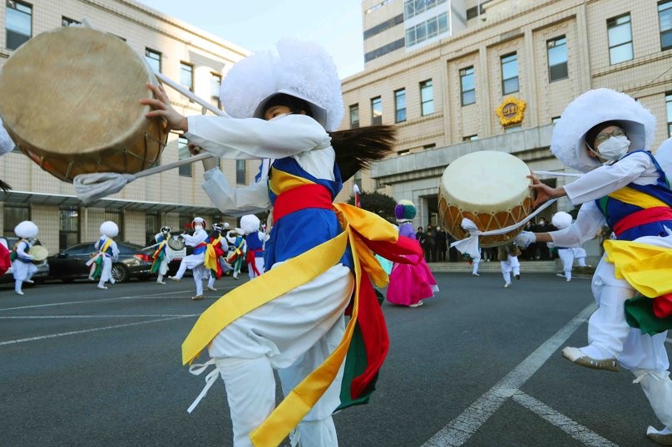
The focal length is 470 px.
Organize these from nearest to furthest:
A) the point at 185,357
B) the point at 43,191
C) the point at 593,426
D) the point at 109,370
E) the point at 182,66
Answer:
the point at 185,357, the point at 593,426, the point at 109,370, the point at 43,191, the point at 182,66

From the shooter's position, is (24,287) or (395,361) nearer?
(395,361)

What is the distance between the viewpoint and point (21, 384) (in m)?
3.64

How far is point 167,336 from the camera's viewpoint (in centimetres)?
554

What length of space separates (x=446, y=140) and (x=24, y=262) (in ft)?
74.8

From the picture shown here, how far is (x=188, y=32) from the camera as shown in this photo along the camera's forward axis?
2819cm

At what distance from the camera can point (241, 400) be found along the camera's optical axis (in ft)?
5.31

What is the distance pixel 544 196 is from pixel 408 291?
206 inches

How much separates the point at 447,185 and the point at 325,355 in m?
2.35

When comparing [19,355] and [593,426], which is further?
[19,355]

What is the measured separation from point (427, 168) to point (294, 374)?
77.1 feet

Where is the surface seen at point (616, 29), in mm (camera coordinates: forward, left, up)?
(23715, -13635, 9413)

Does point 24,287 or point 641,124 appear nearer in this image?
point 641,124

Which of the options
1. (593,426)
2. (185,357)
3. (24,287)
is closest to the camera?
(185,357)

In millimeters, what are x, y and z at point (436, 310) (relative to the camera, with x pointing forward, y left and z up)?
(7682, -1637, -1430)

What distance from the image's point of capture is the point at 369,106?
1299 inches

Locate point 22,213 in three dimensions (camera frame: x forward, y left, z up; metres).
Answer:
(20.91, 14.28, 0.42)

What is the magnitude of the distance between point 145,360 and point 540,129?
20214 millimetres

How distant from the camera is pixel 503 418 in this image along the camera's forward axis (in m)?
2.91

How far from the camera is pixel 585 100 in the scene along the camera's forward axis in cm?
331

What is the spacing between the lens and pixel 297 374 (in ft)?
6.49

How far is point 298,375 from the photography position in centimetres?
198

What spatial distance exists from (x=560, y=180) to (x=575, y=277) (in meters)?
5.90
